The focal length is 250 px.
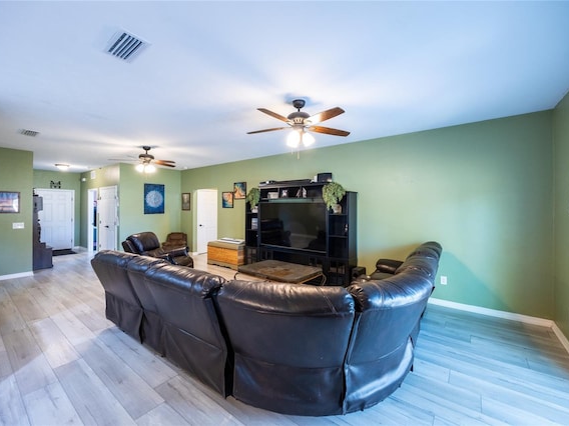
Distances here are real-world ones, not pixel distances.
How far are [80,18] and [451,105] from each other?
347cm

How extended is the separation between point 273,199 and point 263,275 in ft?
7.03

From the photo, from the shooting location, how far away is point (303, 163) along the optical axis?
531 centimetres

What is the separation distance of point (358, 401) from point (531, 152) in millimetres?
3573

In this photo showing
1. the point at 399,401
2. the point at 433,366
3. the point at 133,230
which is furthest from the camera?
the point at 133,230

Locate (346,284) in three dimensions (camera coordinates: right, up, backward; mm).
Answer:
(1035, -1206, -4278)

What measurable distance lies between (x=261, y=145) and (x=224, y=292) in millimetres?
3702

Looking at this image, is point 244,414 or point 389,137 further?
point 389,137

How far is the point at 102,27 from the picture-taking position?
1667 millimetres

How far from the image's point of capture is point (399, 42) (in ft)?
5.93

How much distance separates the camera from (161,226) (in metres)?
7.50

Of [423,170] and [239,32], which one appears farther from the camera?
[423,170]

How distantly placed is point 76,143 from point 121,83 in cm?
316

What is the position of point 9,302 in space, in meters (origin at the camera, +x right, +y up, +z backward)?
(-4.04, -1.32, -3.71)

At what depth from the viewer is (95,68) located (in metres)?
2.16

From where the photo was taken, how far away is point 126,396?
1.89 metres

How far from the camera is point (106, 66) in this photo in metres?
2.13

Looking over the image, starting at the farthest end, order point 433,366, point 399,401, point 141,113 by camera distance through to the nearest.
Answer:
1. point 141,113
2. point 433,366
3. point 399,401

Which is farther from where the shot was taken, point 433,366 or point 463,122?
point 463,122

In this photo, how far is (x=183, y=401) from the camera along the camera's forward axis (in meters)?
1.85

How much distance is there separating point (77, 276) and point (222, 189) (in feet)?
11.8

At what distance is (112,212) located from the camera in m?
6.87

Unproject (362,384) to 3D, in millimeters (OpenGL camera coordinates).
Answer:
(520, -1153, -1705)
